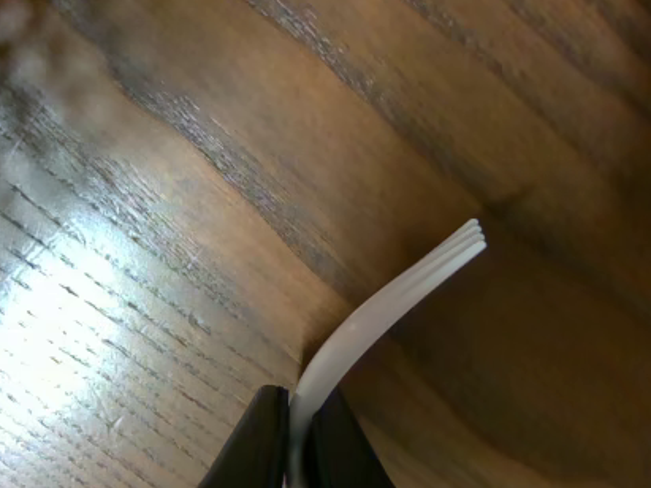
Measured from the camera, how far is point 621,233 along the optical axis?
10.0cm

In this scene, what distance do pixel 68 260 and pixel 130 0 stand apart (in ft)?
0.167

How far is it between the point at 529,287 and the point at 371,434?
45mm

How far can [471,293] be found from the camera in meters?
0.103

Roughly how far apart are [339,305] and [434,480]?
0.047 m

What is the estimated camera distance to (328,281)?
102mm

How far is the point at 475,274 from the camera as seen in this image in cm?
10.2

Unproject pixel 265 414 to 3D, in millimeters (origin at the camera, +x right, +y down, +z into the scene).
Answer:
(-10, 28, 84)

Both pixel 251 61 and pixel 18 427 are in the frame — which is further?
pixel 18 427

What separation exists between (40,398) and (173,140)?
65 mm

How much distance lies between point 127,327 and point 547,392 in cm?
8.8

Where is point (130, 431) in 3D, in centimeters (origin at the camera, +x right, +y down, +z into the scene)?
(-4.3, 4.2, 11.2)

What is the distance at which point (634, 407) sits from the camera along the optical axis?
0.364 feet

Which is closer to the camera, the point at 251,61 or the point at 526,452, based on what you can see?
the point at 251,61

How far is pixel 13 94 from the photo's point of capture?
91 mm

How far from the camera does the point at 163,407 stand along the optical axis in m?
0.110

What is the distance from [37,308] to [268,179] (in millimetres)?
56

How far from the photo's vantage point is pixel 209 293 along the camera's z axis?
103 mm

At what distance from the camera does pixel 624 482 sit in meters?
0.116

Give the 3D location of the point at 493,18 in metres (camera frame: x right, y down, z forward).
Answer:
(0.029, -0.039, 0.089)
